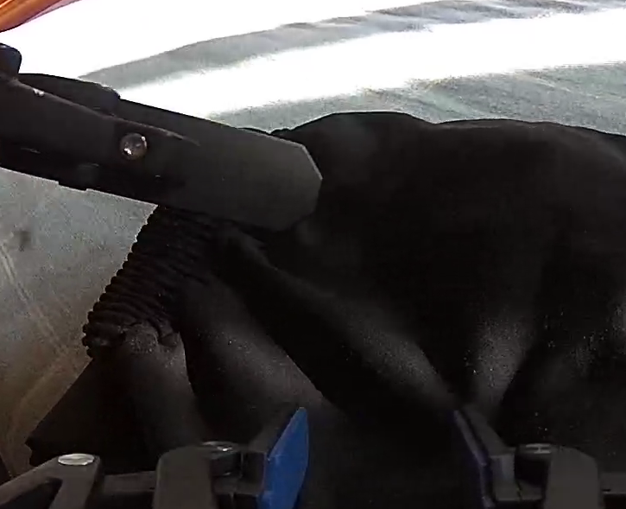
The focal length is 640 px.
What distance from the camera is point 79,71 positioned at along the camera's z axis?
627mm

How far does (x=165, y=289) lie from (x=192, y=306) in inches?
0.55

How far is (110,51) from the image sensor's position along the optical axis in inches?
25.37

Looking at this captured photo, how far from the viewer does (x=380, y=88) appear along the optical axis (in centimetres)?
39.9

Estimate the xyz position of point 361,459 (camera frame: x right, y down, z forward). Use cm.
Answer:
(1.3, 5.8, 17.6)

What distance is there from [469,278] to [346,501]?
87mm

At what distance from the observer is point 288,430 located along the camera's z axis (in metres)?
0.117

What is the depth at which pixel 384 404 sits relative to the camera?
0.186 m

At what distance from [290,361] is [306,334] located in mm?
10

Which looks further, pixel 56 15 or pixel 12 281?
pixel 56 15

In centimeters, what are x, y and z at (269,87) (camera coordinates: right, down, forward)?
(-3.2, -11.8, 44.5)

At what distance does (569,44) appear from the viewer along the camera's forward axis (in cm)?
38.4

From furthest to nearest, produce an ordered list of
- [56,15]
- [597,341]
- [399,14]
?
[56,15] → [399,14] → [597,341]

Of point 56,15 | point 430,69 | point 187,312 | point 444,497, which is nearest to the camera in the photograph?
point 444,497

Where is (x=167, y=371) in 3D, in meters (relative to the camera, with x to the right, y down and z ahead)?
(-0.048, 0.038, 0.206)

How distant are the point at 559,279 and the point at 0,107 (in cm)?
16.4

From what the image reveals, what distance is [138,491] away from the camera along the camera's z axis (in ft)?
0.294

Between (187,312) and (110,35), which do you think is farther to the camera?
(110,35)

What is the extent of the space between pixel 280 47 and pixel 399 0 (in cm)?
11.7

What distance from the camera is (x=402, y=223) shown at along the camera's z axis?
230 mm

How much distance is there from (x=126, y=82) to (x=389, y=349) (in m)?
0.442

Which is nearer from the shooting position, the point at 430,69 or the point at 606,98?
the point at 606,98

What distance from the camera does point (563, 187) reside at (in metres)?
0.217
